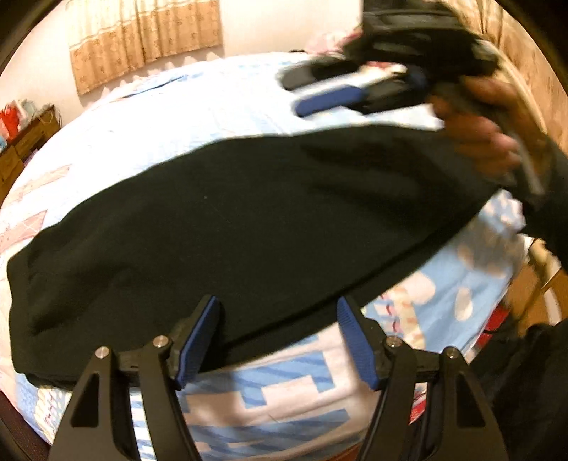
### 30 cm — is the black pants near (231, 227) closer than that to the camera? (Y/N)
Y

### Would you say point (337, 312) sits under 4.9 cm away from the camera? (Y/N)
N

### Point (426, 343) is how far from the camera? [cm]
Around 11 cm

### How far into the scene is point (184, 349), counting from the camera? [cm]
Around 7 cm

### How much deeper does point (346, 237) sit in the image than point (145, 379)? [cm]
Around 9 cm

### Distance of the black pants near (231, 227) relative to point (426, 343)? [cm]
Around 15 cm

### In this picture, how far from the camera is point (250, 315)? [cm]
Around 11 cm

